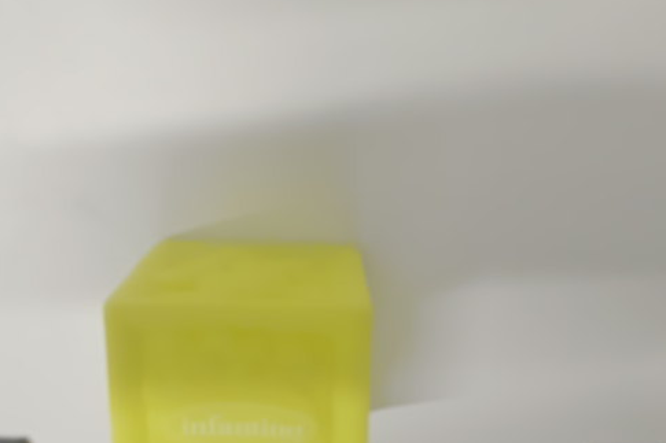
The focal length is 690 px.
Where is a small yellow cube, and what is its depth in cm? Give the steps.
Position in the image: (240, 340)
Opposite edges: (110, 388), (368, 392)
Span in pixels = √((368 - 110)² + (392 - 388)²) = 258 px
Actual span ≈ 5.7 cm
Distance from the camera = focal length · actual span / span in pixels = 690 · 5.7 / 258 = 15.2 cm
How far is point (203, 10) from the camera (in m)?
0.17
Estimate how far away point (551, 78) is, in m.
0.18
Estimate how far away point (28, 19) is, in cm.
17.6
